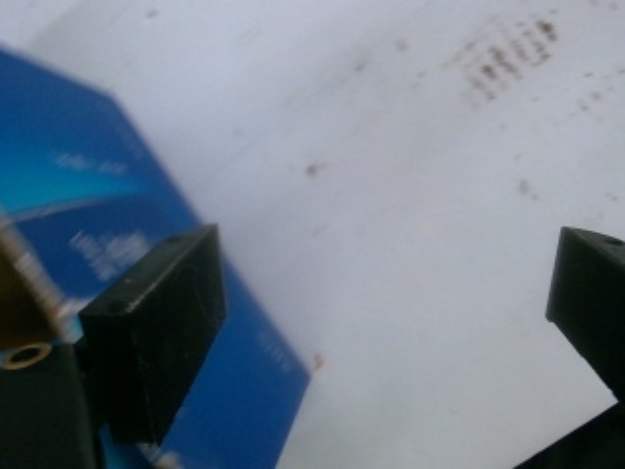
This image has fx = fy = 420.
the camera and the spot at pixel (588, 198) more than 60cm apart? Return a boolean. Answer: false
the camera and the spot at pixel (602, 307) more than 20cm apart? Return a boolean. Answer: false
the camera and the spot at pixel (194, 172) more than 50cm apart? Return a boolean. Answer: false
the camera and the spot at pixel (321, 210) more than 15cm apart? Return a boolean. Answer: true
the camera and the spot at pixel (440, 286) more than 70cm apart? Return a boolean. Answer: false
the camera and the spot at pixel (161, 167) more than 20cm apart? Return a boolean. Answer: true
